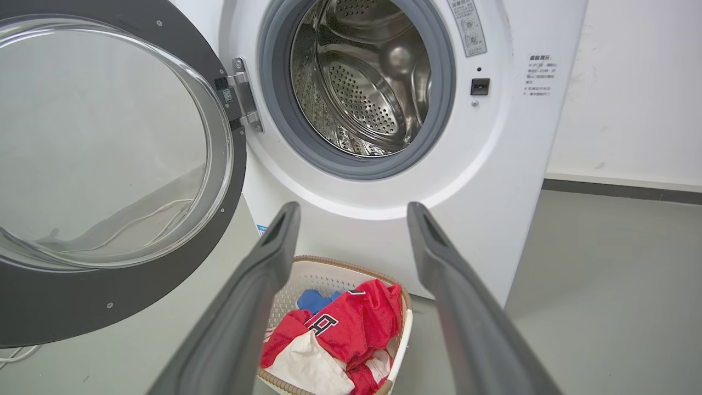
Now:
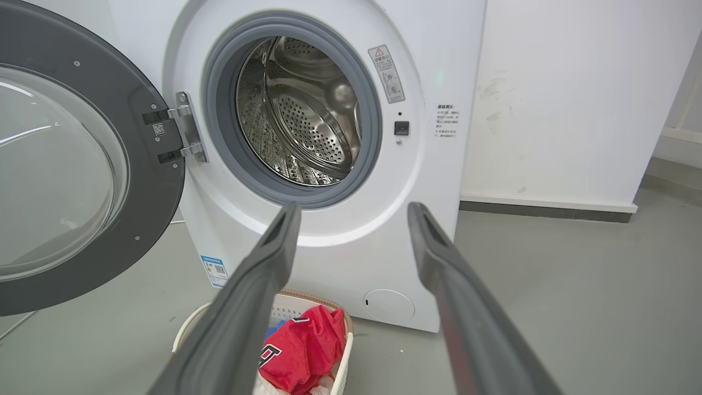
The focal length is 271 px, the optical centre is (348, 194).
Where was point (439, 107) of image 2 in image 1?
[531, 59]
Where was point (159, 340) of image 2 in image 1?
hidden
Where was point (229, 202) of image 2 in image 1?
[284, 173]
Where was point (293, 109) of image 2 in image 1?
[344, 77]
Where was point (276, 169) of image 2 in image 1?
[329, 140]
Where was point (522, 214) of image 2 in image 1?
[597, 193]
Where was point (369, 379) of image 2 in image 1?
[424, 357]
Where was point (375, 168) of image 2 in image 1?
[443, 135]
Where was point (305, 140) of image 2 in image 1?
[355, 111]
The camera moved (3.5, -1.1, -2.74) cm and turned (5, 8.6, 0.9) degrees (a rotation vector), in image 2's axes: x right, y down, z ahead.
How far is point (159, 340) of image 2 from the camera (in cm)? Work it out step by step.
Same point in image 1: hidden, so can't triangulate
Depth ~ 65.5 cm
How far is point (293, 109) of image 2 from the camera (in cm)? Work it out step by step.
Same point in image 1: (344, 77)
Lens distortion: small
Without the rotation = (344, 77) rotated by (-5, -8.6, -0.9) degrees = (302, 103)
Disparity in x = 302 - 293 = 9 px, too small to triangulate
Depth ~ 86.9 cm
